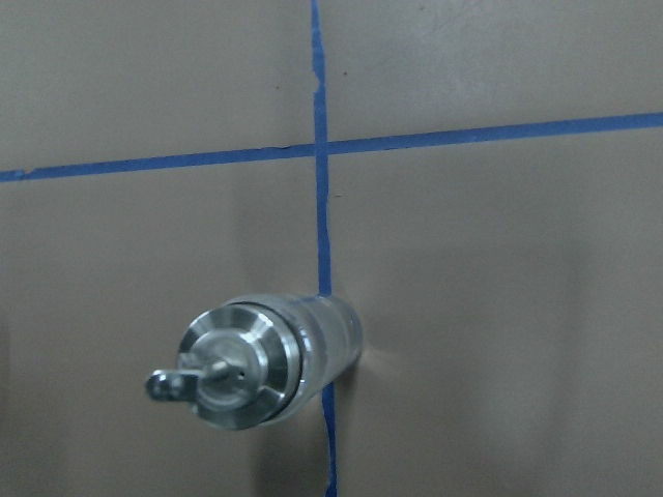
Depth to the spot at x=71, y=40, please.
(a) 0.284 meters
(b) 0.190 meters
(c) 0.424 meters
(c) 0.424 meters
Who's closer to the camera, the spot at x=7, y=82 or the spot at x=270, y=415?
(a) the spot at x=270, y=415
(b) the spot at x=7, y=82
(a) the spot at x=270, y=415
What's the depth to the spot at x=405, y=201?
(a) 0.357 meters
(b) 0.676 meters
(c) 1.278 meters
(a) 0.357 meters
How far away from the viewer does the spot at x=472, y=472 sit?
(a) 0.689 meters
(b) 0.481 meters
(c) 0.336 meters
(c) 0.336 meters
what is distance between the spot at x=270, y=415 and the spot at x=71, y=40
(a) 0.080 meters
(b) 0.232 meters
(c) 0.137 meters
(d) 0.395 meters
(d) 0.395 meters
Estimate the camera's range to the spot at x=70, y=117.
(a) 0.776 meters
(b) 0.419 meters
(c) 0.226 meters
(b) 0.419 meters
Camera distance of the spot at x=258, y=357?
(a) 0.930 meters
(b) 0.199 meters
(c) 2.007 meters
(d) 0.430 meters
(b) 0.199 meters
